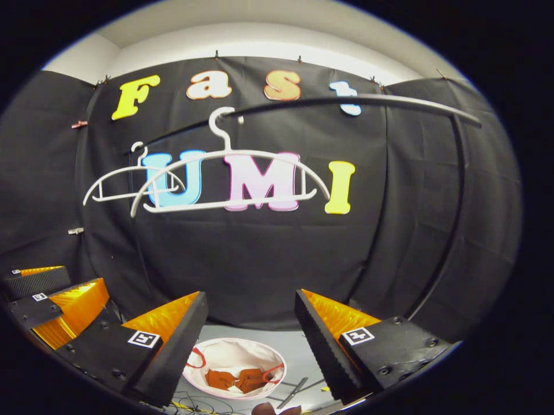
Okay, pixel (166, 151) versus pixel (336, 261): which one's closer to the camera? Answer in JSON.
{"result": "pixel (166, 151)"}
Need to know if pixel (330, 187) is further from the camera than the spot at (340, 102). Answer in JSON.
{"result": true}
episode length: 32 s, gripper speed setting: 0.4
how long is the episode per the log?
32 s
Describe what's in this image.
A fisheye view past black-and-orange gripper fingers shows white hangers on a rack, a white container with brown items inside, and a black backdrop with colourful letters spelling "Fast UMI".
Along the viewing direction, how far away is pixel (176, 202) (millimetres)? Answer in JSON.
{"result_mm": 766}
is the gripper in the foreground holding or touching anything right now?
No, its fingers are open with nothing between them.
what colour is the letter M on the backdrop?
pink/light purple
